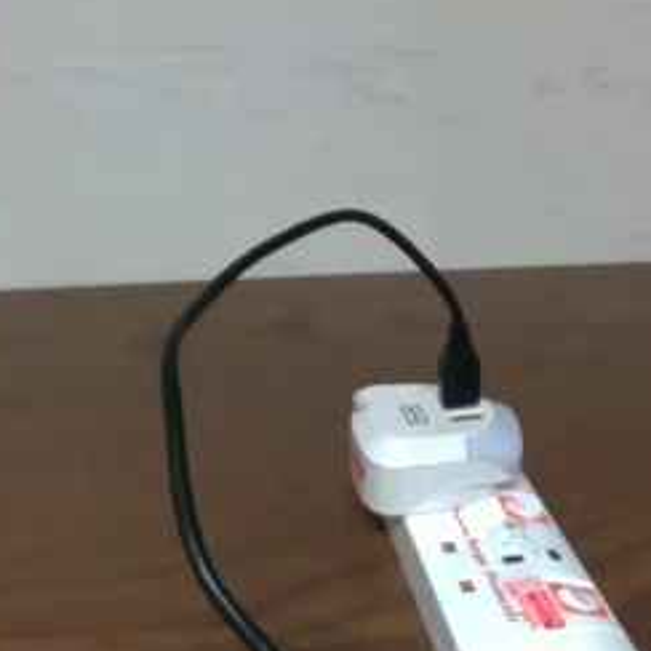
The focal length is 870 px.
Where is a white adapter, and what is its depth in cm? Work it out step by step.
Location: (438, 457)
Edges: (353, 450), (521, 450)
Apparent size = 521 - 353 = 168 px
Physical size ~ 7.0 cm
Depth = focal length * physical size / apparent size = 870 * 7.0 / 168 = 36.2 cm
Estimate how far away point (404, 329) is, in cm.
56.4
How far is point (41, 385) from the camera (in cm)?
49.2
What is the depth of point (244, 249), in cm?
61.8
